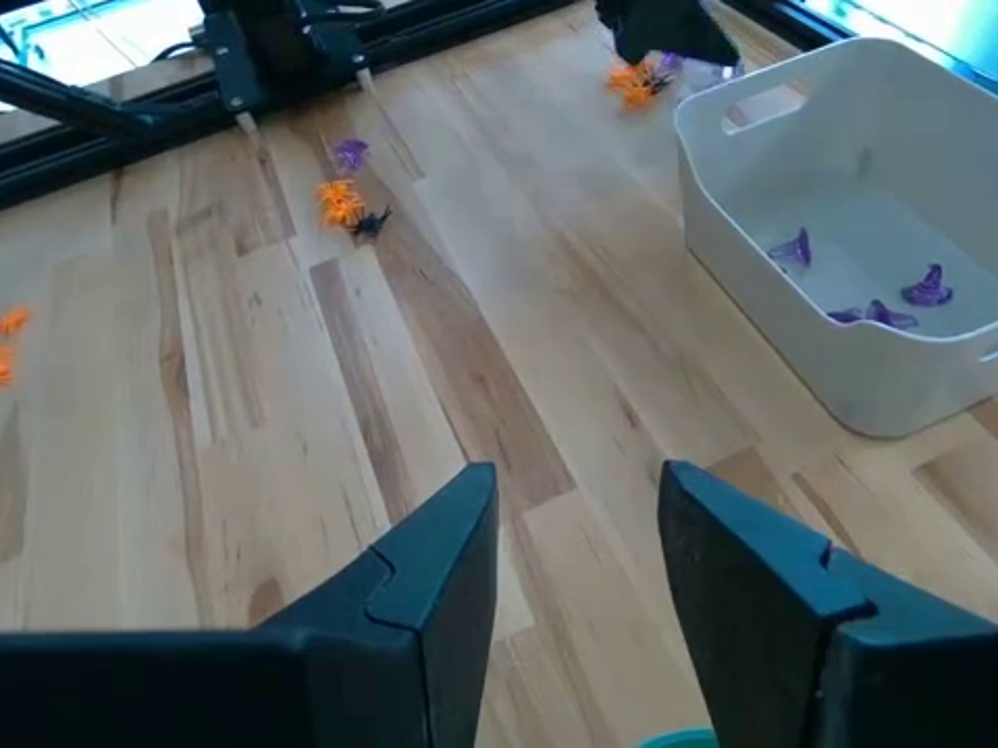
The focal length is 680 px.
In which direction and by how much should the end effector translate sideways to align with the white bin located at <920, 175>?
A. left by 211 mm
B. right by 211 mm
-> B. right by 211 mm
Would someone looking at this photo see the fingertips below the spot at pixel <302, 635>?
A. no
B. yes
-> A. no
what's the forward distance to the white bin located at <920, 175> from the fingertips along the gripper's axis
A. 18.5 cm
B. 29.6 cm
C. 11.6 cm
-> B. 29.6 cm
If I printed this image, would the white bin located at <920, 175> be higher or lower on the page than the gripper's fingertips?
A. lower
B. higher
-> B. higher
